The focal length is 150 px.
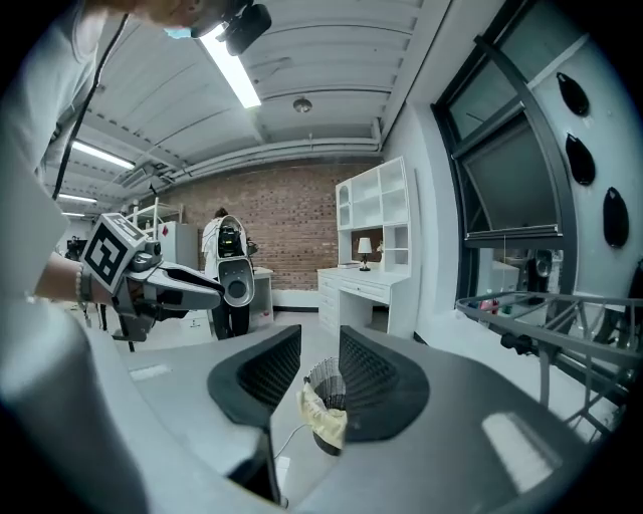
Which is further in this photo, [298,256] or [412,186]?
[298,256]

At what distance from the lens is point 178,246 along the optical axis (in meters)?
1.891

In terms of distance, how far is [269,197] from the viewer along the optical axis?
225.8 cm

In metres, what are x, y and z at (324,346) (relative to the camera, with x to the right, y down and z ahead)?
(0.053, 0.953, 1.405)

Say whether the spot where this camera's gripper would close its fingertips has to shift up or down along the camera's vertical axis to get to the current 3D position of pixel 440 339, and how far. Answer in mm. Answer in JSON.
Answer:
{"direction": "down", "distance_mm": 659}

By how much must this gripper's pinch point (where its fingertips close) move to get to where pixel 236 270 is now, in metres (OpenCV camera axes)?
(-0.719, 0.103, 1.145)

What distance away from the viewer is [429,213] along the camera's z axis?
1176 millimetres

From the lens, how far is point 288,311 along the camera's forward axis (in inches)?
88.79

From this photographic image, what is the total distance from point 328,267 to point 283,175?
5.246 feet

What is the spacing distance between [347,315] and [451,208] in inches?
57.93

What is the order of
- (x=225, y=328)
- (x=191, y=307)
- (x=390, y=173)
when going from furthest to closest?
(x=390, y=173), (x=225, y=328), (x=191, y=307)

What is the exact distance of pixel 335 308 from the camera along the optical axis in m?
1.574

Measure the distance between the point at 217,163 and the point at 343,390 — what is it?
10.408ft

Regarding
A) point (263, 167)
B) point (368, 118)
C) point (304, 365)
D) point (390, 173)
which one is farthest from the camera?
point (263, 167)

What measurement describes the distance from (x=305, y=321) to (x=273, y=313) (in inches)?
22.13

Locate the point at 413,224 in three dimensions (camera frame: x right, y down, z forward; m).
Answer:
(0.852, -0.258, 1.237)

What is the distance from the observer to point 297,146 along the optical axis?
73.36 inches

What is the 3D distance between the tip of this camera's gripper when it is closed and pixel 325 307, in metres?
1.727

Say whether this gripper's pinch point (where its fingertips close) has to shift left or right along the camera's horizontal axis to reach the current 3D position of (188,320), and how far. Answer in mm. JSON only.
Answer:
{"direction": "left", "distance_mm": 1409}

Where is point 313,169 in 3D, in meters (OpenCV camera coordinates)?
(-0.075, -1.296, 2.185)

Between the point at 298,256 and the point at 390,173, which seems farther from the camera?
the point at 298,256

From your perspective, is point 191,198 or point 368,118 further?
point 191,198

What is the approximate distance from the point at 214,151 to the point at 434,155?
3222 millimetres

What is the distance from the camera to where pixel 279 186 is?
2236 mm

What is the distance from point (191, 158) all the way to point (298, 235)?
2.609 metres

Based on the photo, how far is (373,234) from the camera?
1.874 metres

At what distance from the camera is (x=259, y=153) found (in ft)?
6.391
